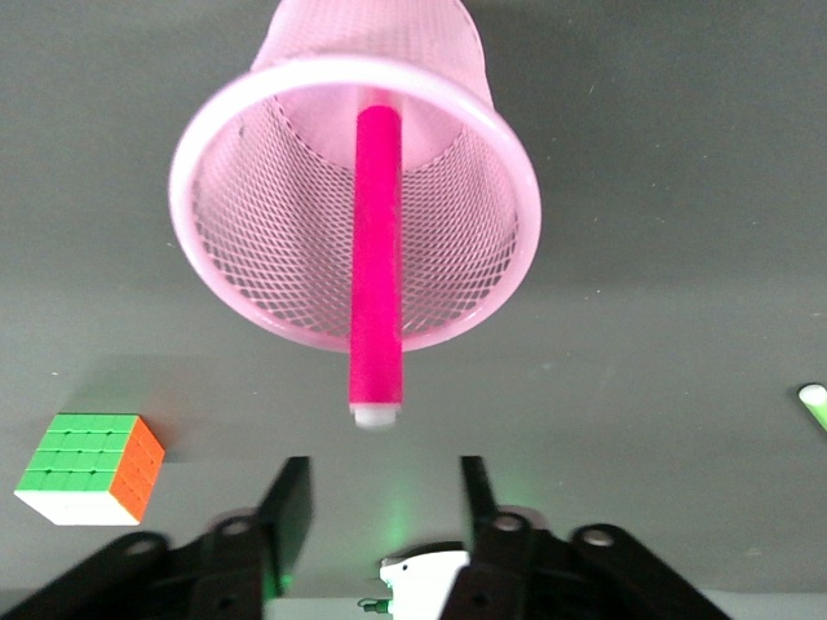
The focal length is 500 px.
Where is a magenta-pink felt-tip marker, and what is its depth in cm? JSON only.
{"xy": [376, 271], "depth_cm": 13.5}
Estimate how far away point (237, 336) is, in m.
0.302
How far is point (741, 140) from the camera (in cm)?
21.0
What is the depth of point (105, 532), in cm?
54.9
